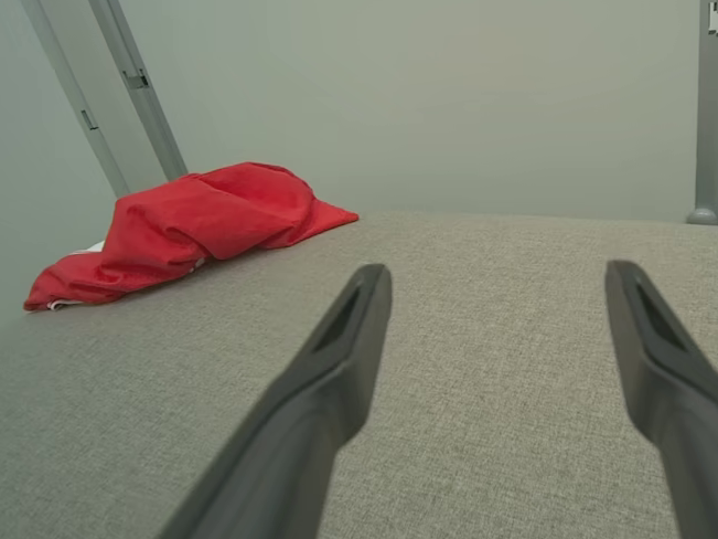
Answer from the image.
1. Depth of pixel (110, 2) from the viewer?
90.8 centimetres
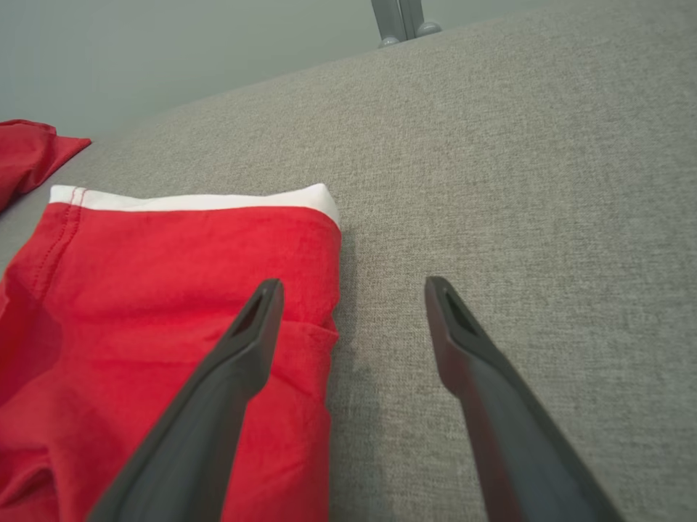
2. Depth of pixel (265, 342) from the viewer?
8.6 centimetres
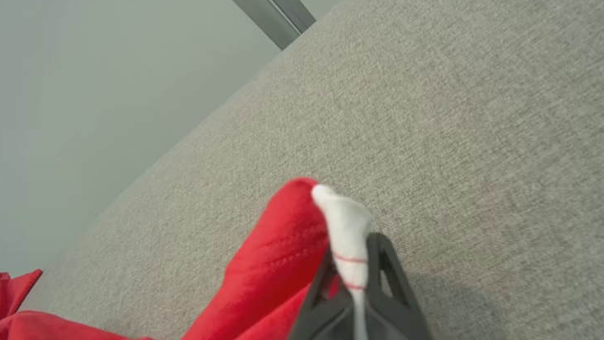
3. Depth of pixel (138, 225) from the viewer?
31.0 centimetres
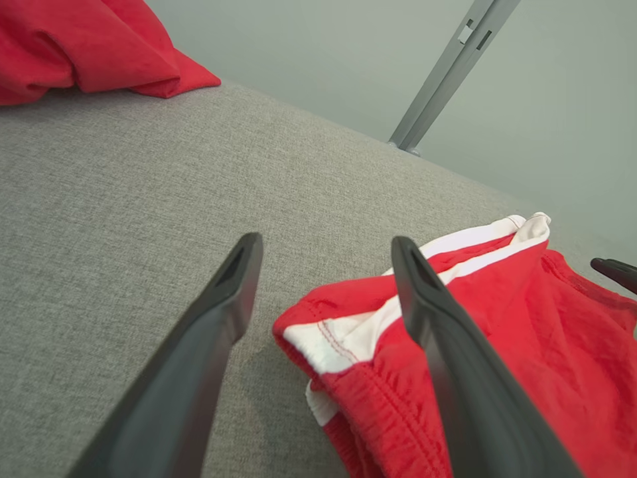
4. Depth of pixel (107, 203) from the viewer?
16.8 centimetres
